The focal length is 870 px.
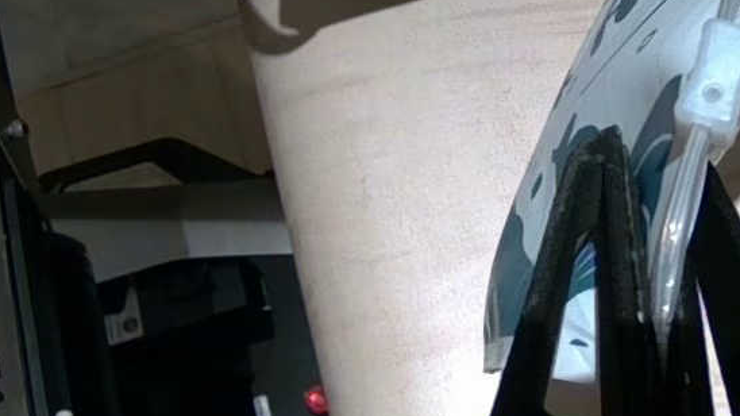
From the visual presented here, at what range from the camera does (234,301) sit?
88.2 cm

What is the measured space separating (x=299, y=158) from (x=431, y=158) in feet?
0.15

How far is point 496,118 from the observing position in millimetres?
281

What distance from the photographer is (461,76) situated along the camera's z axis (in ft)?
0.94

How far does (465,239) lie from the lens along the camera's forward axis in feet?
0.89

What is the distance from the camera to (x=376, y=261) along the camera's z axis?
0.906 feet

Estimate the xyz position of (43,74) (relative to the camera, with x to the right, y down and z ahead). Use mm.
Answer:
(-424, -180, 1286)

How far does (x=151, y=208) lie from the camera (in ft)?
2.91

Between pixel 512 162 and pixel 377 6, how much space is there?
74 mm

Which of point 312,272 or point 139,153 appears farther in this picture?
point 139,153

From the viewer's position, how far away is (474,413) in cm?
25.7

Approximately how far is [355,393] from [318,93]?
99 mm

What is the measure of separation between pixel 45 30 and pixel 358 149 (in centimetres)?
113.8

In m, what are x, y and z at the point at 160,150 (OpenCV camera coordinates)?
(-0.204, -0.059, 0.948)

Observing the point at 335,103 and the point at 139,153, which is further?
the point at 139,153

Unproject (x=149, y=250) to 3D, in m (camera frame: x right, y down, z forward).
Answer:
(-0.198, 0.039, 0.880)

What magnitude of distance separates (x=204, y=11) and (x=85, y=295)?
0.85m

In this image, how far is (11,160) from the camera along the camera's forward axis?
0.46 meters

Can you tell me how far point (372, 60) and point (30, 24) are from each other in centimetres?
114.5

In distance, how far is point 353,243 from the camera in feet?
0.92
